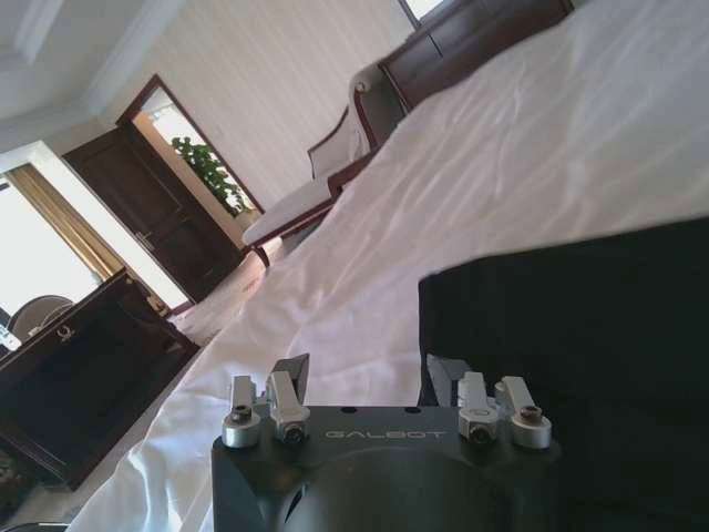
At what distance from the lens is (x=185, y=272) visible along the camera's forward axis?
479.4 centimetres

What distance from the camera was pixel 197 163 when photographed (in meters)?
5.225

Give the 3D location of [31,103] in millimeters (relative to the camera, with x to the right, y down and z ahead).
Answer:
(-2973, -1559, 4013)

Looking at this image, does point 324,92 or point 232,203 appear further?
point 232,203

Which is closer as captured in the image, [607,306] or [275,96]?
[607,306]

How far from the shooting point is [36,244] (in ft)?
13.335

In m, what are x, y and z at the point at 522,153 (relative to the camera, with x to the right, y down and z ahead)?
(0.229, -0.155, 0.572)

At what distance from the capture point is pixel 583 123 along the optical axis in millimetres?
536

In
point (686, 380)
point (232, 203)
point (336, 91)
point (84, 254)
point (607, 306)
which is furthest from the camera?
point (232, 203)

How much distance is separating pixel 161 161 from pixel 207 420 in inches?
200.88

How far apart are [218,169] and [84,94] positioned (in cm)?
153.9

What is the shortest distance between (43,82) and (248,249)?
2.629 metres

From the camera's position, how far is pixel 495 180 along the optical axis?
21.90 inches

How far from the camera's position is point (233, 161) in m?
4.537

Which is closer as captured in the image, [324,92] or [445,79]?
[445,79]

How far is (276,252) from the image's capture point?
4.384 meters

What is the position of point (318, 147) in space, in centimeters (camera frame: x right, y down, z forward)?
(-28.5, -112.6, 399.7)

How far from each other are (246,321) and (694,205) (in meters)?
0.543

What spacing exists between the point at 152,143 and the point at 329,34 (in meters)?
2.586

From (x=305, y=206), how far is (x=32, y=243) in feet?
8.768

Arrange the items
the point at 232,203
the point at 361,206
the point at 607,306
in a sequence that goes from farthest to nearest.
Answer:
the point at 232,203, the point at 361,206, the point at 607,306

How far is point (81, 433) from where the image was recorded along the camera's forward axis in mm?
2757

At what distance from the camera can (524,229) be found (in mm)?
413
